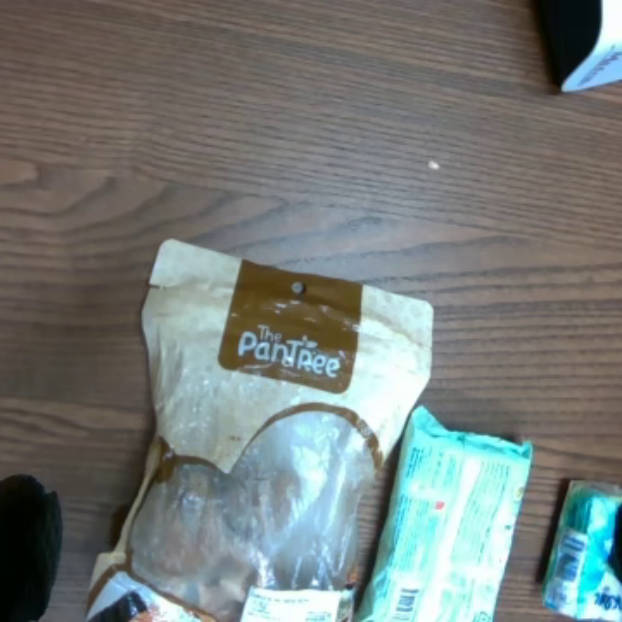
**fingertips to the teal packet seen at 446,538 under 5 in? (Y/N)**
N.

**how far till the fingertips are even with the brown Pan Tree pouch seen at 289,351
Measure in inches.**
7.1 in.

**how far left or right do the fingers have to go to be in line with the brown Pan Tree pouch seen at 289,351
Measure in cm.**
1.7 cm left.

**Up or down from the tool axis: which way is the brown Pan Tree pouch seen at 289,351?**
Down.

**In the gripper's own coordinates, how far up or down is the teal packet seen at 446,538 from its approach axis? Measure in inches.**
6.9 in down.

